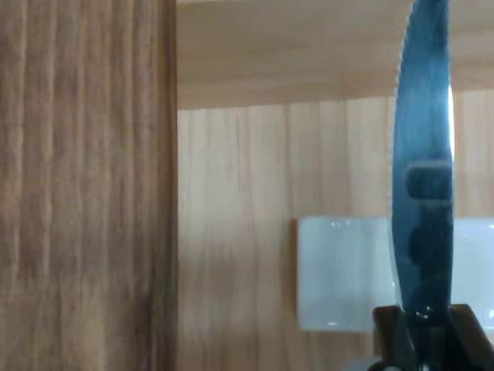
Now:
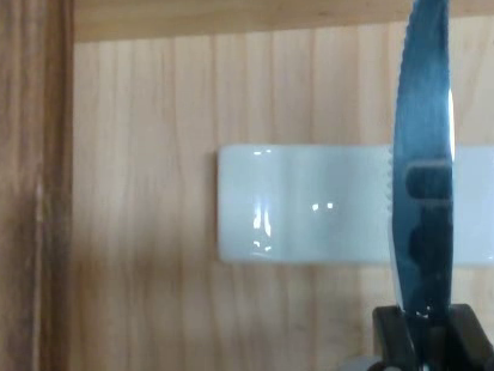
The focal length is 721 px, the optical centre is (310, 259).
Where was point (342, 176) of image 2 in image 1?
hidden
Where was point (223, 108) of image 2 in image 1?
[297, 176]
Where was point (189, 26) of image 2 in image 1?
[265, 98]
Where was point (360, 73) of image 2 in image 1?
hidden
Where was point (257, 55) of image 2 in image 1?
[331, 124]
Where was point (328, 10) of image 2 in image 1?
hidden
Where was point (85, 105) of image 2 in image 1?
hidden
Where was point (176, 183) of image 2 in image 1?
[252, 251]
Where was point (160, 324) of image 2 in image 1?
out of view
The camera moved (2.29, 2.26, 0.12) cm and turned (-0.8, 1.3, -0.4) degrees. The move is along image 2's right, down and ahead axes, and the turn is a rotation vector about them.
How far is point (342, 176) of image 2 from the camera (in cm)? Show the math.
Same point in image 1: hidden, so can't triangulate
Depth by eye ≈ 25.9 cm
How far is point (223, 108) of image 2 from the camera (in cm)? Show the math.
Same point in image 1: (297, 176)
Lens distortion: small
With the camera's turn undone = (297, 176) rotated by (0.8, -1.3, 0.4) degrees = (281, 166)
Parallax in x = 281 − 223 = 58 px
Pixels from centre = 281 − 310 = -29 px
Depth = (focal length × move right − pixels from centre × move ahead) / parallax = (721 × 2.29 − (-29) × 0.12) / 58 = (1651.09 − (-3.48)) / 58 = 1654.57 / 58 = 28.5 cm
